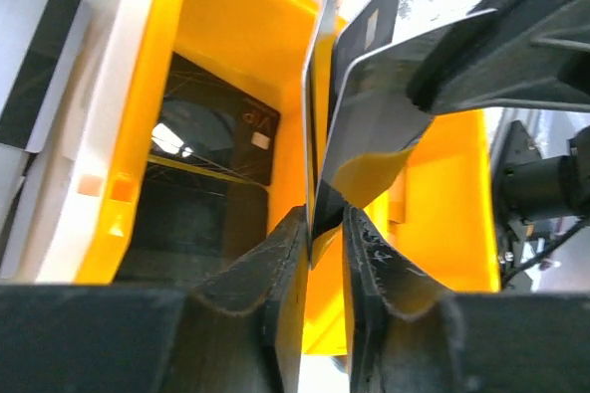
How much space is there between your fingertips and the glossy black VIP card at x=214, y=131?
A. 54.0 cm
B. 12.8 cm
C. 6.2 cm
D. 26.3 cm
B.
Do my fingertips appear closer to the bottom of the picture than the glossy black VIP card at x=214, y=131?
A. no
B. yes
B.
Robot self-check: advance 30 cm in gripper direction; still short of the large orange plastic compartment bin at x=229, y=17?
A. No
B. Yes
A.
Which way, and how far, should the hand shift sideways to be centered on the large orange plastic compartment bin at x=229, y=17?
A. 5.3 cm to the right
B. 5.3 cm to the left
B.
